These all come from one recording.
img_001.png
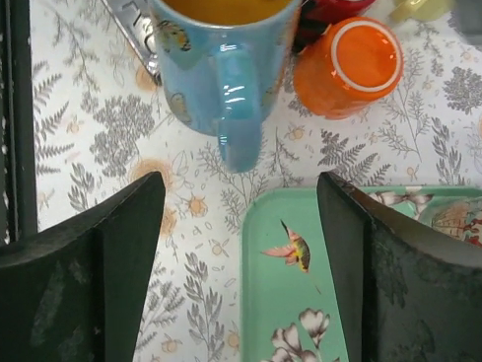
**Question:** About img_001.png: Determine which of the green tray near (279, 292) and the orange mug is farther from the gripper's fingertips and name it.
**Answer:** The green tray.

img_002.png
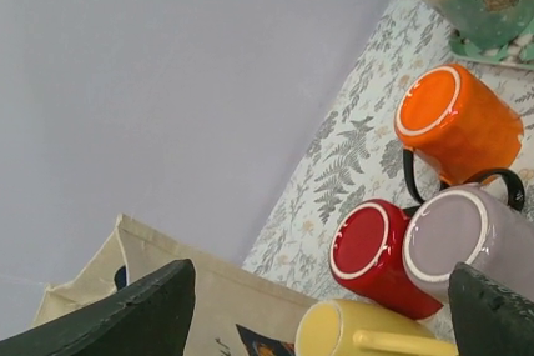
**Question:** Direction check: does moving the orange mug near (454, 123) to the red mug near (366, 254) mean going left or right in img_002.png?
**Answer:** Left.

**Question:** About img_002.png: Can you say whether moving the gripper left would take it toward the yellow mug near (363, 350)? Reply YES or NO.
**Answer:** NO.

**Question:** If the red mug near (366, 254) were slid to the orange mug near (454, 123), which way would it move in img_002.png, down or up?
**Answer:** Up.

